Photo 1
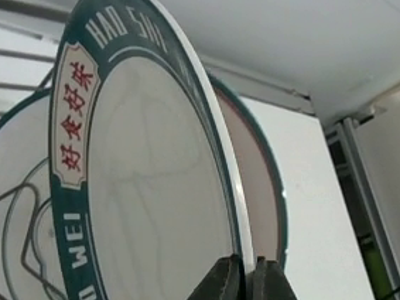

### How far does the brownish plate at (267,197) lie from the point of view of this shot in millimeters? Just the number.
277

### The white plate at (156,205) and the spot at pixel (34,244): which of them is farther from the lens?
spot at pixel (34,244)

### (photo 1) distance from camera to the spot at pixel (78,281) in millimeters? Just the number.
236

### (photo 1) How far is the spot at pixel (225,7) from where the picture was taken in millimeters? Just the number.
626

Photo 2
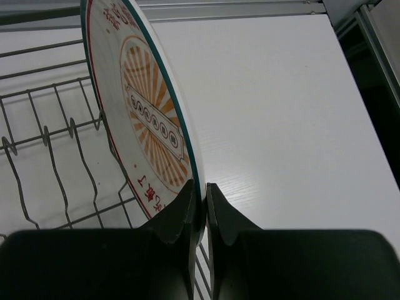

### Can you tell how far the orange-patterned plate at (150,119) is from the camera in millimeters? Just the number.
172

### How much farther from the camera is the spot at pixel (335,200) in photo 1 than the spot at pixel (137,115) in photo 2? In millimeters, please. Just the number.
515

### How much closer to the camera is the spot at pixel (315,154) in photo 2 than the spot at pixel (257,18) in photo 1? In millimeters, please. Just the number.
255

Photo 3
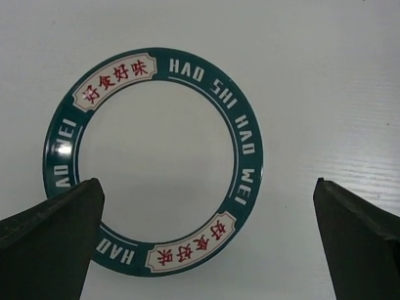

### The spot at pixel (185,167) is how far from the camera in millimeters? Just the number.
310

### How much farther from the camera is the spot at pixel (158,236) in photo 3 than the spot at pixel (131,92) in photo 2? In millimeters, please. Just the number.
125

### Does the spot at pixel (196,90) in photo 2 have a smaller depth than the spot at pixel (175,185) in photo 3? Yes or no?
No.

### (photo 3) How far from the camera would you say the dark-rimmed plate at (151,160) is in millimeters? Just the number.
317

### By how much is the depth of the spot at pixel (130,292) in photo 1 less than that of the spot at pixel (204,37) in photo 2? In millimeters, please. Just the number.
201

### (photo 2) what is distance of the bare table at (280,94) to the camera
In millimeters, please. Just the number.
416

